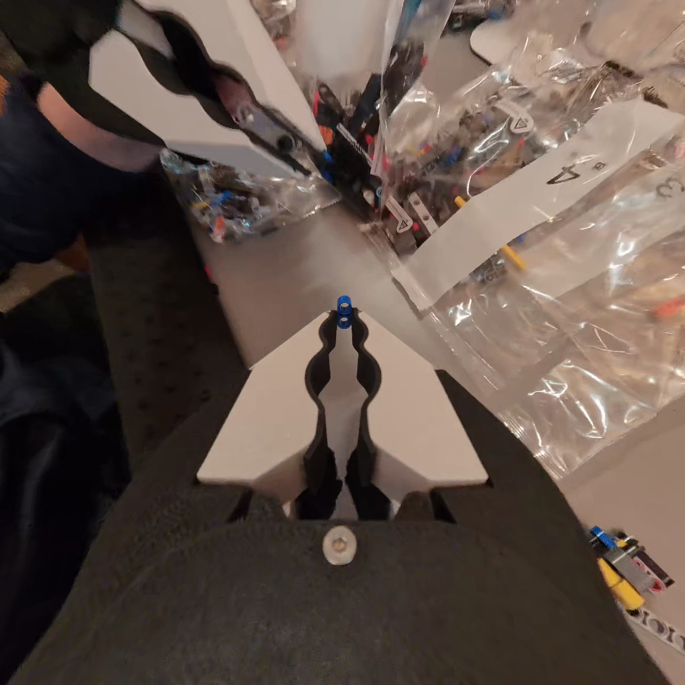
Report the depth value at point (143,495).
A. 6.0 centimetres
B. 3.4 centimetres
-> A
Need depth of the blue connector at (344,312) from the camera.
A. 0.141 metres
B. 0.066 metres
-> A
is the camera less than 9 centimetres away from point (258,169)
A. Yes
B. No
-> B
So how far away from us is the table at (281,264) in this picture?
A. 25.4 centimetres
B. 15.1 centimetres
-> A
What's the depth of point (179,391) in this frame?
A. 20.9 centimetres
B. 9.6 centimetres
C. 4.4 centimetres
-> A
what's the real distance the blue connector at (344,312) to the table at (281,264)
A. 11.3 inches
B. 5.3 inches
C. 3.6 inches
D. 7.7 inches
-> B
